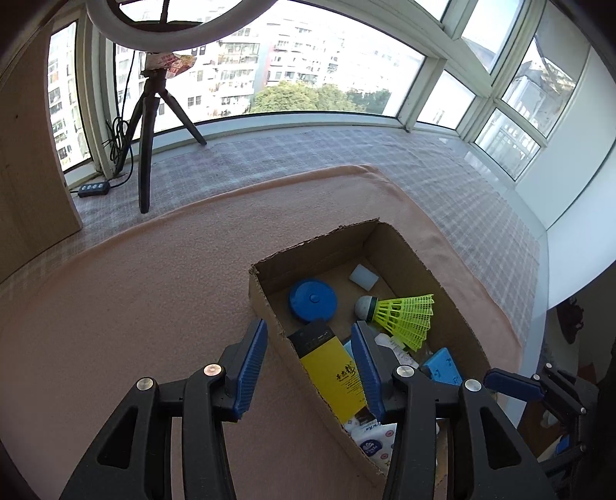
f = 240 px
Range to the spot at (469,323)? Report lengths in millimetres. 290 millimetres from the camera.
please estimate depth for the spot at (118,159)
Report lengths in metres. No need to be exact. Around 0.26 metres.
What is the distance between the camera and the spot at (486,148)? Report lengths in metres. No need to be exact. Somewhere near 1.00 metres.
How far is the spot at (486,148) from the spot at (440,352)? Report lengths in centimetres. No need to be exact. Best guess: 145 centimetres.
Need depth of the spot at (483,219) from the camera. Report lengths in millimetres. The depth is 504 millimetres.
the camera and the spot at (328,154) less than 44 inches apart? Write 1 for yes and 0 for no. 1
